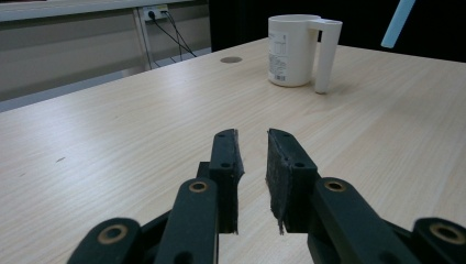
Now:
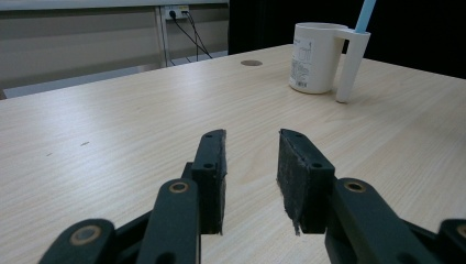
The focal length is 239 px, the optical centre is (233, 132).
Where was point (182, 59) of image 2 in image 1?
[167, 60]
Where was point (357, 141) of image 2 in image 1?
[336, 131]
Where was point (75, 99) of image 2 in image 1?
[50, 113]
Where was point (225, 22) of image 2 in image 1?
[206, 19]
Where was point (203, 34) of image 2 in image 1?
[185, 33]
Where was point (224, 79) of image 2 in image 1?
[204, 79]
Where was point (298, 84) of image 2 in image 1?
[277, 78]
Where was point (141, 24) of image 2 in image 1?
[120, 28]
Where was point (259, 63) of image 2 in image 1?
[239, 59]
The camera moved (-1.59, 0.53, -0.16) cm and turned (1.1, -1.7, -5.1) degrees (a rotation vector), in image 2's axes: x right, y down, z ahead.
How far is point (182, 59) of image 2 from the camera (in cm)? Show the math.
Same point in image 1: (167, 60)
Lens distortion: small
Without the rotation = (167, 60) rotated by (-1.1, 1.7, 5.1) degrees = (181, 60)
Shift in x = 181 − 182 = -1 px, too small to triangulate
Depth by eye ≈ 178.9 cm
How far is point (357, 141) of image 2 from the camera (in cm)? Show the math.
Same point in image 1: (336, 131)
Lens distortion: small
Without the rotation = (336, 131) rotated by (-1.1, 1.7, 5.1) degrees = (344, 145)
Shift in x = 344 − 357 = -13 px
Pixels from centre = 344 − 233 = 111 px
Depth = (focal length × move right − pixels from centre × move ahead) / shift = (239 × (-1.59) − 111 × (-0.16)) / (-13) = (-380.01 − (-17.76)) / (-13) = -362.25 / (-13) = 27.9 cm
